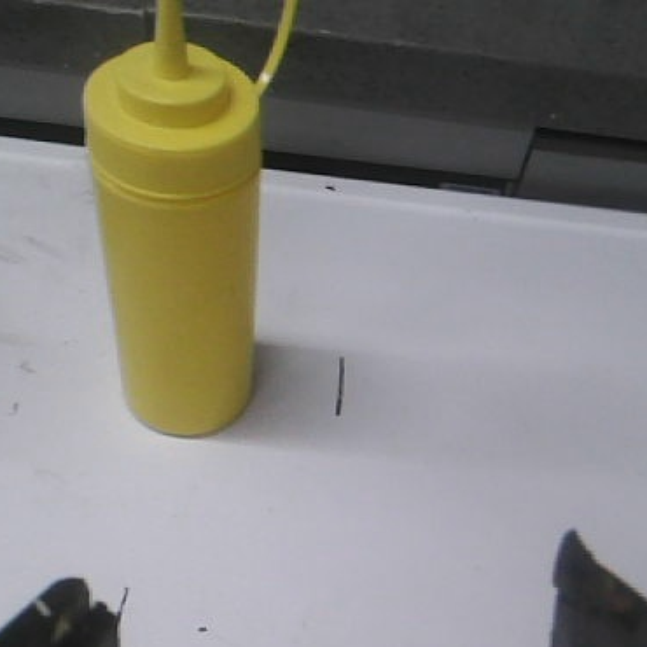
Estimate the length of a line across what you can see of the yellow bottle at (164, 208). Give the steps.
Actual size: about 5.7 cm
Opposite edges: (98, 201), (258, 220)
Apparent size = sqrt((258 - 98)^2 + (220 - 201)^2) = 161 px
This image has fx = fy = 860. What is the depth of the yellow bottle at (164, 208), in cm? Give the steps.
Depth = focal length * actual size / apparent size = 860 * 5.7 / 161 = 30.4 cm
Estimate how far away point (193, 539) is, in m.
0.37
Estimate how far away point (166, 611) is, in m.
0.35
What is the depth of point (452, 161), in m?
0.53
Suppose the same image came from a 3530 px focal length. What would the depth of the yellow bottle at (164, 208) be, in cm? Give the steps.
Depth = focal length * actual size / apparent size = 3530 * 5.7 / 161 = 125.0 cm
